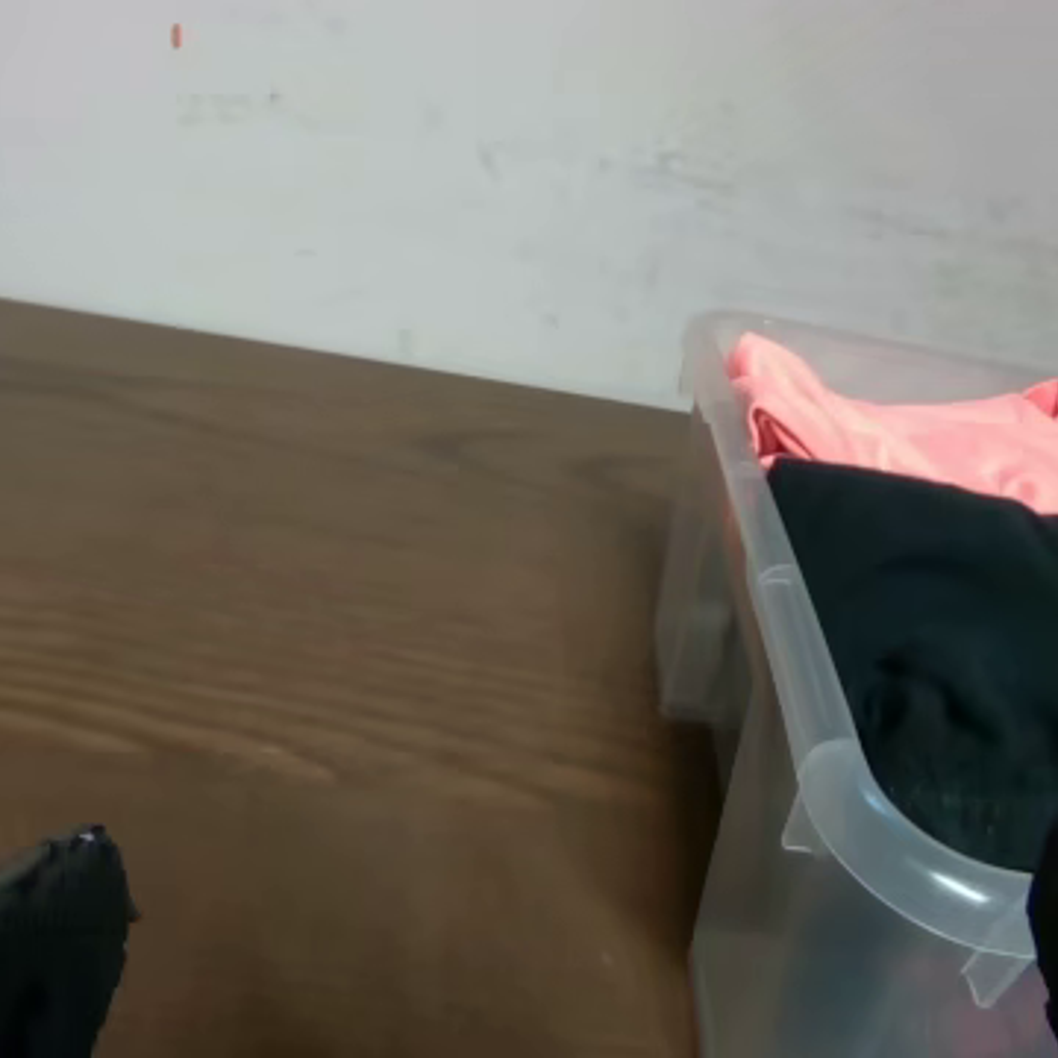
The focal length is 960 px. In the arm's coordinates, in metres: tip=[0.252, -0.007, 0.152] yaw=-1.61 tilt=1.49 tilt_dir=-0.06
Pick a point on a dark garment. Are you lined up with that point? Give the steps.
Dark garment: at (1038, 706)
Where the gripper would land, going straight down: below the image
Error right in the image ≈ 0.114 m
Error up in the image ≈ 0.091 m
Image right, in the arm's axes = (cos(yaw), sin(yaw)) = (cos(-1.61), sin(-1.61)) = (-0.039, -0.999)
Image up, in the arm's axes = (-sin(yaw), cos(yaw)) = (0.999, -0.039)
Move = error right × image right + error up × image up = 0.114 × (-0.039, -0.999) + 0.091 × (0.999, -0.039) = (0.086, -0.117) m
Target = tip + move = (0.252, -0.007) + (0.086, -0.117) = (0.338, -0.124) m
Distance to move = √(0.086² + (-0.117)²) = 0.145 m
Lined up (within 0.02 m)? 0.145 ≥ 0.02, so no
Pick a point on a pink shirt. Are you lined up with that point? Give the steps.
Pink shirt: at (1018, 445)
Where the gripper would land, going straight down: below the image
Error right in the image ≈ 0.165 m
Error up in the image ≈ 0.225 m
Image right, in the arm's axes = (cos(yaw), sin(yaw)) = (cos(-1.61), sin(-1.61)) = (-0.039, -0.999)
Image up, in the arm's axes = (-sin(yaw), cos(yaw)) = (0.999, -0.039)
Move = error right × image right + error up × image up = 0.165 × (-0.039, -0.999) + 0.225 × (0.999, -0.039) = (0.218, -0.174) m
Target = tip + move = (0.252, -0.007) + (0.218, -0.174) = (0.470, -0.181) m
Distance to move = √(0.218² + (-0.174)²) = 0.279 m
Lined up (within 0.02 m)? 0.279 ≥ 0.02, so no
